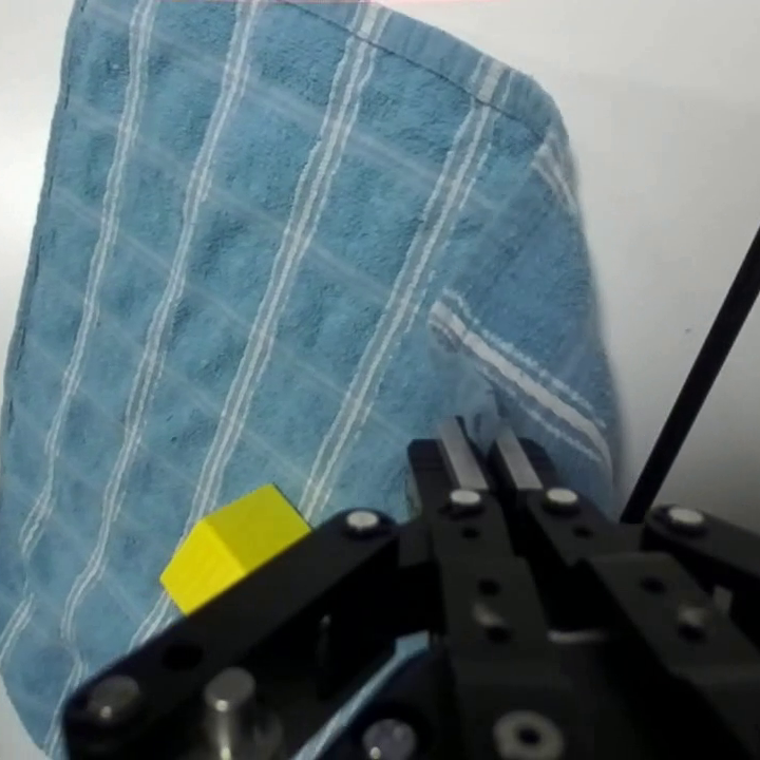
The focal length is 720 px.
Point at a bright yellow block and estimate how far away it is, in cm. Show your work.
Location: (249, 529)
Edges: (165, 587), (288, 503)
Apparent size = √((288 − 165)² + (587 − 503)²) = 149 px
Actual size ≈ 6.7 cm
Depth = focal length × actual size ÷ apparent size = 720 × 6.7 ÷ 149 = 32.4 cm
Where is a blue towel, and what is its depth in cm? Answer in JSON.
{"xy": [310, 286], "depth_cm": 30.7}
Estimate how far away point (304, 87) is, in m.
0.292
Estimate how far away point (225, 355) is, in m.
0.346
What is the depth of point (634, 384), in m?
0.241
